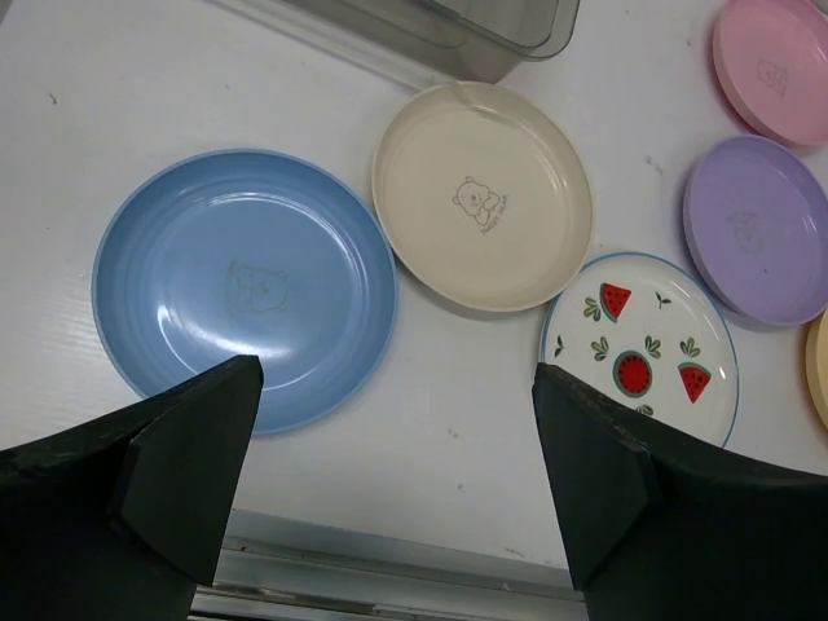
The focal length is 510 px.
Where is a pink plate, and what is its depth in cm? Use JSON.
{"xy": [769, 42], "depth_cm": 58.3}
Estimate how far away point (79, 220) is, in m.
0.34
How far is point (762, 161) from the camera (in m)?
0.54
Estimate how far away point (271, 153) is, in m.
0.36
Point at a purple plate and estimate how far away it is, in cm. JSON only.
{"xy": [754, 203], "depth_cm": 53.0}
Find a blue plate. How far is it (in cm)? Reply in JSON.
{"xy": [242, 251], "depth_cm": 36.5}
